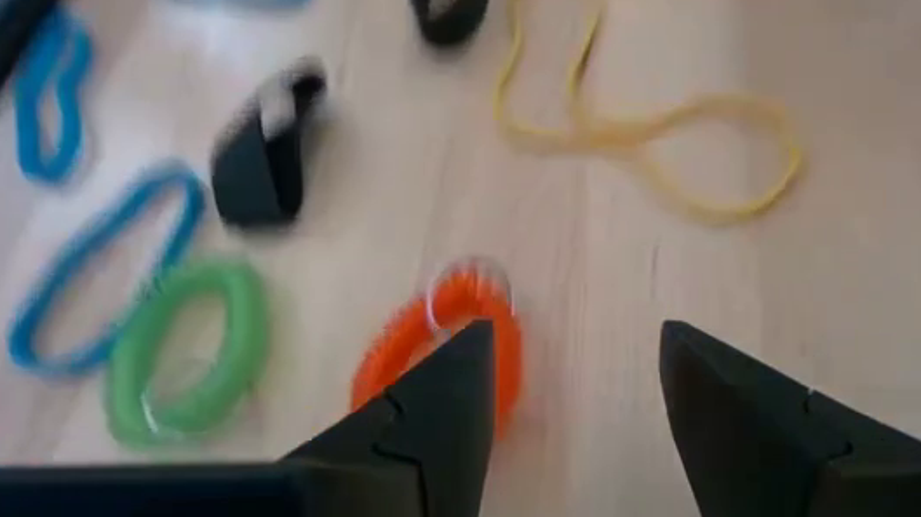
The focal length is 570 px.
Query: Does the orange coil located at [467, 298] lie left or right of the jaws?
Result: left
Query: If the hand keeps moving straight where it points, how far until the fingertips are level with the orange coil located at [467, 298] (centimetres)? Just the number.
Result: 4.4
